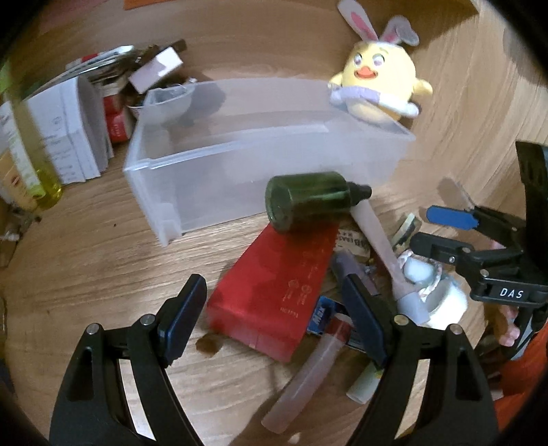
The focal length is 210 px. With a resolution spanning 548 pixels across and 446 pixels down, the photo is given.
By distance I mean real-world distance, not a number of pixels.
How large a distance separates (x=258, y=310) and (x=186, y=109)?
23.3 centimetres

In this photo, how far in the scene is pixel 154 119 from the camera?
0.184 m

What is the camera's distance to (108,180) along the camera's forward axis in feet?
0.616

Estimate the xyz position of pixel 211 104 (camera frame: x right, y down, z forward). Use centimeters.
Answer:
(-7.6, -14.3, 22.1)

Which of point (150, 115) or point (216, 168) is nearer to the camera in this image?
point (216, 168)

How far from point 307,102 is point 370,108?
0.096m

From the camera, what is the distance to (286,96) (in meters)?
0.253

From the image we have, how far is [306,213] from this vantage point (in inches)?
5.20

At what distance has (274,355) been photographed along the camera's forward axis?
4.01 inches

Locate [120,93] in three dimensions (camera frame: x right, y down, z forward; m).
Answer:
(-0.199, -0.166, 0.179)

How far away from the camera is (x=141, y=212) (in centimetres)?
16.7

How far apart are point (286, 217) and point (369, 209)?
100 mm

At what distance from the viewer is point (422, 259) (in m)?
0.169

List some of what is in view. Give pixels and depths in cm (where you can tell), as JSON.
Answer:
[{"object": "bin stand white booklets", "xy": [71, 127]}, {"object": "red box", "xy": [274, 288], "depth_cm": 11.4}, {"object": "yellow bottle", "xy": [37, 161]}]

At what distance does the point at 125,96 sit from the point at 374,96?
0.373 metres

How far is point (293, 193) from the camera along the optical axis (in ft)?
0.419

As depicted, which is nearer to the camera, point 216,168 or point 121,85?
point 216,168

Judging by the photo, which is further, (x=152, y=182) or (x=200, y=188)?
(x=200, y=188)
